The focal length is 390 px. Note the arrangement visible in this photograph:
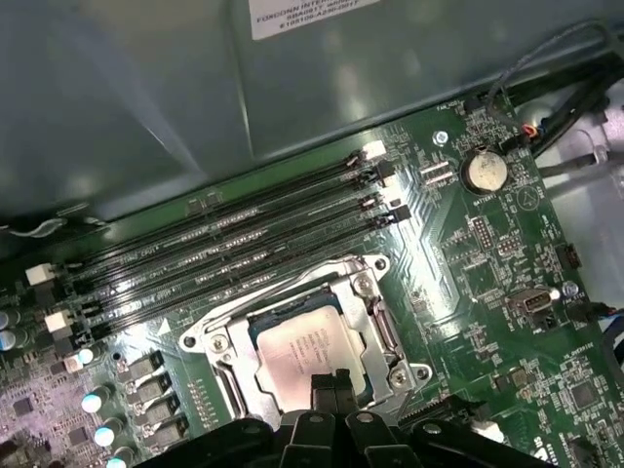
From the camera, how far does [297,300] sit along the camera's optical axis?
0.576ft

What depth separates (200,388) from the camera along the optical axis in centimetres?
17.3

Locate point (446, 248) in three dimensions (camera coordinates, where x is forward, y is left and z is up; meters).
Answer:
(0.189, -0.066, -0.005)

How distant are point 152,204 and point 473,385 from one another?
6.86 inches

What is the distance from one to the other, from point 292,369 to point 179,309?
0.186ft

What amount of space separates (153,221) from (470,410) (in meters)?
0.165

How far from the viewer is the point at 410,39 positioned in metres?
0.110

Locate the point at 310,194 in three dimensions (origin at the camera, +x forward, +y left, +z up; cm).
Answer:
(18.1, 0.0, 2.0)

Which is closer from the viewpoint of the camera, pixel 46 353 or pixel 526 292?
pixel 46 353

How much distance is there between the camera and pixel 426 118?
0.191 metres

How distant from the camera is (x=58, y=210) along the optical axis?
0.148 meters

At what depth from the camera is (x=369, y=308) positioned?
17.7 cm

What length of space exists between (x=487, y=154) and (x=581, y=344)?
0.108 meters

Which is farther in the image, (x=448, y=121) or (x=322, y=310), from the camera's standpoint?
(x=448, y=121)

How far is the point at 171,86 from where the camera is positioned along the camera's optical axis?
0.285ft

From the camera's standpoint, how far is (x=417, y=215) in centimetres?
18.8

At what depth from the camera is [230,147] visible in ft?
0.473

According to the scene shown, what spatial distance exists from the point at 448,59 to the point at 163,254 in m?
0.140

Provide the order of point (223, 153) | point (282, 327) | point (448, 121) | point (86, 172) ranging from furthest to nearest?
1. point (448, 121)
2. point (282, 327)
3. point (223, 153)
4. point (86, 172)

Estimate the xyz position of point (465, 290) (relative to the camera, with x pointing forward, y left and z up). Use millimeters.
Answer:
(189, -76, -25)

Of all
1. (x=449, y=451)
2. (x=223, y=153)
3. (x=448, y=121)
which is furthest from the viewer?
(x=448, y=121)

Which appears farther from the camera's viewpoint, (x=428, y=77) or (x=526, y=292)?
(x=526, y=292)

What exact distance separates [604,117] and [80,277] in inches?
11.24
